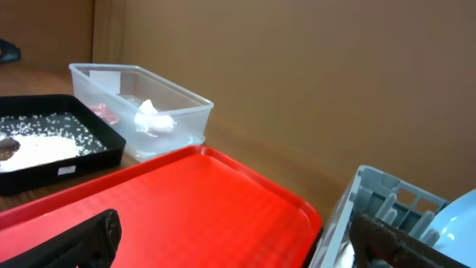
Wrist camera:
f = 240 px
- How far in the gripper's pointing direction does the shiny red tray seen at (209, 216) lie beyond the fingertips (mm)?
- approximately 212 mm
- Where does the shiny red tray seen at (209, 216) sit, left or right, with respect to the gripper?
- left
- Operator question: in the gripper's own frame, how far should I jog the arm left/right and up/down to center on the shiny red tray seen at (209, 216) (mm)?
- left 42 mm, down 199 mm
